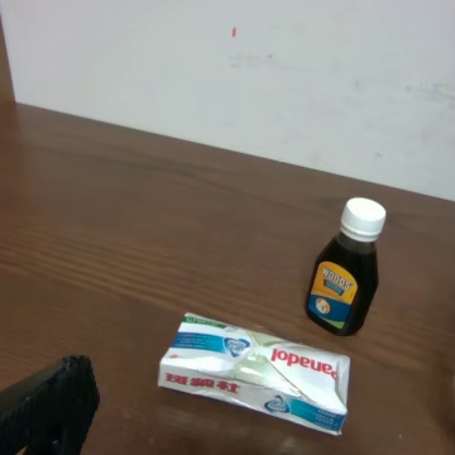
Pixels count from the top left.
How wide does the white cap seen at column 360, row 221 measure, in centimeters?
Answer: Probably around 3.0 centimeters.
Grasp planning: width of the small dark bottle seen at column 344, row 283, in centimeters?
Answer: Approximately 4.6 centimeters.
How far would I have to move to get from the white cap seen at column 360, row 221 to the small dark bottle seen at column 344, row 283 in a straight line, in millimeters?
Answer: Roughly 54 millimeters.
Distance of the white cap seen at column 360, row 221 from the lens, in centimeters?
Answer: It's 29.0 centimeters away.
